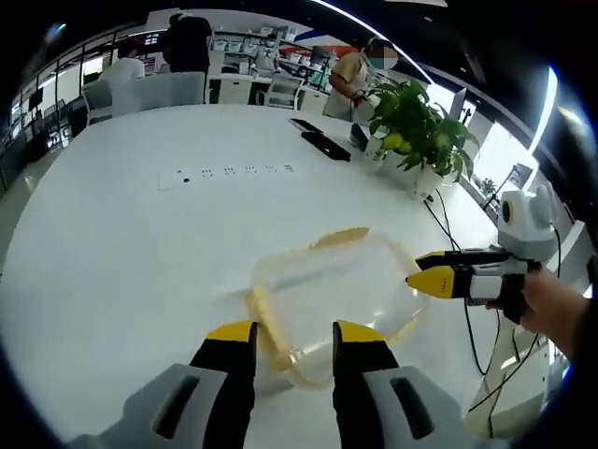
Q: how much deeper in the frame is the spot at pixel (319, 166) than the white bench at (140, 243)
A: 254 millimetres
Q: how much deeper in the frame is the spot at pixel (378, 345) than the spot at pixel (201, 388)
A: 34 millimetres
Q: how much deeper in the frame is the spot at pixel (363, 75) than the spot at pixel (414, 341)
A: 775 millimetres
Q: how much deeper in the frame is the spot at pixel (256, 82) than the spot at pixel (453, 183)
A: 1079 millimetres
